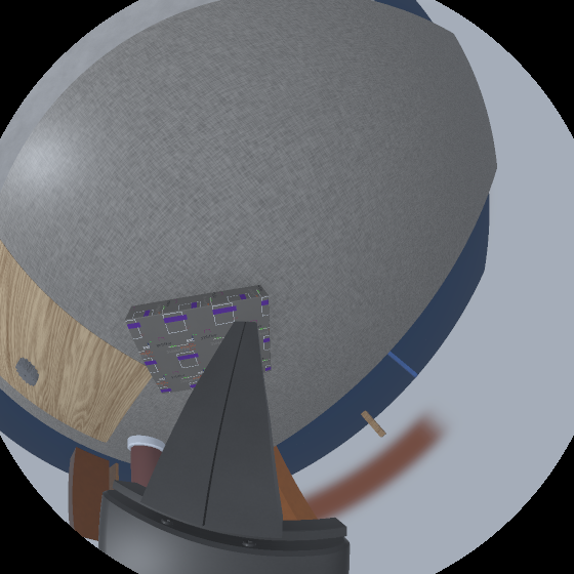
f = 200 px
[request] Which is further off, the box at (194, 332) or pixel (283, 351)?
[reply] pixel (283, 351)
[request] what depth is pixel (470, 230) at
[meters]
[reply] 0.487 meters
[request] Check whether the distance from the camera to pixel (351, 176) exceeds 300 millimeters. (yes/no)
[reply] no
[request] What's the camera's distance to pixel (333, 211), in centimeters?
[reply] 24.0 centimeters
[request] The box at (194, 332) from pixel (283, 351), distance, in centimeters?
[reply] 15.0 centimeters
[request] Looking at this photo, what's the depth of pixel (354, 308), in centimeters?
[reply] 33.0 centimeters
